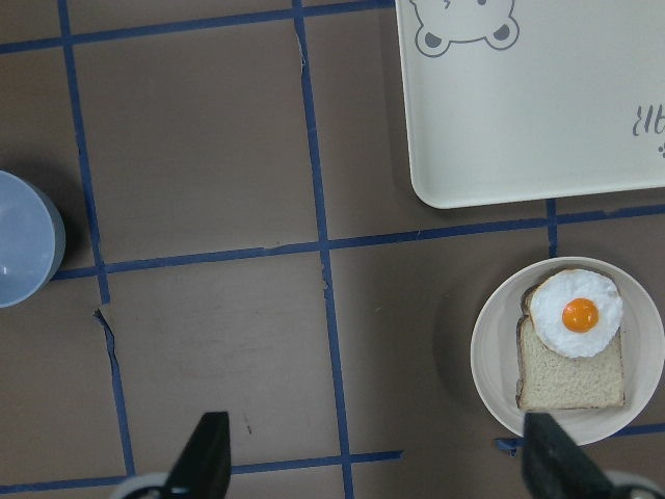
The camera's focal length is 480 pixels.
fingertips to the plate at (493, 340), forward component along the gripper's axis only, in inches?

14 in.

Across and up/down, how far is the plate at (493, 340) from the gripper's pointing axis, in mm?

Right 156 mm; down 76 mm.

